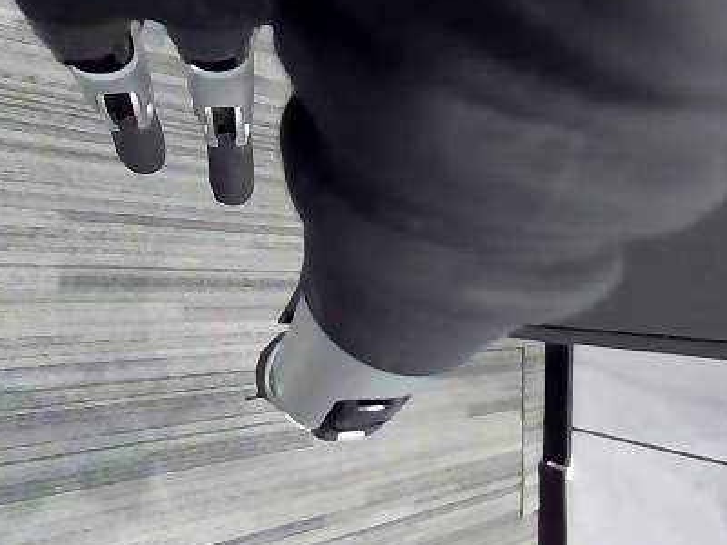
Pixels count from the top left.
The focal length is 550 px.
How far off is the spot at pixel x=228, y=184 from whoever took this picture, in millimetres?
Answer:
208
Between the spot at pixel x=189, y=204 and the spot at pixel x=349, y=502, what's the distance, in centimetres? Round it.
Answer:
48
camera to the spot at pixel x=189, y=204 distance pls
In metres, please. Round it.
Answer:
0.59
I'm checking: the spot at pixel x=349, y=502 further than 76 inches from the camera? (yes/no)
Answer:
No
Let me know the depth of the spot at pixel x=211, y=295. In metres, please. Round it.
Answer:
0.61
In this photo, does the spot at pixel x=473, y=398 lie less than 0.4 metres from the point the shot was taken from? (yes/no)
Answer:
No
